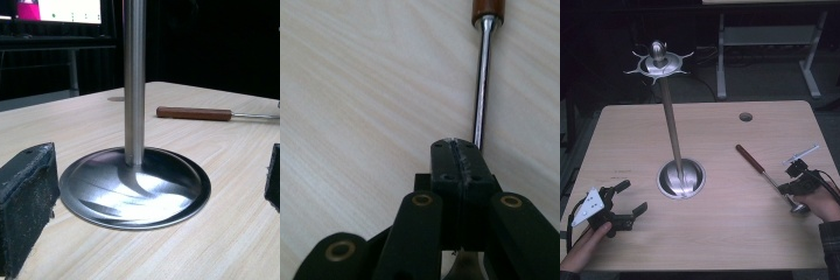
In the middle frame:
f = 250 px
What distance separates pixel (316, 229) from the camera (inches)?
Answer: 5.5 in
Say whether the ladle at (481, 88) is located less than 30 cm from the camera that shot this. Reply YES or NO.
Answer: YES
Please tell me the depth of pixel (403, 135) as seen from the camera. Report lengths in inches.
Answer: 5.6 in
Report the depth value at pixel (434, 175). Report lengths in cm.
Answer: 7.8 cm
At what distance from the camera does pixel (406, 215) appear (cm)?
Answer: 6.5 cm
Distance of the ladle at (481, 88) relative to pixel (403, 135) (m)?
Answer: 0.049 m
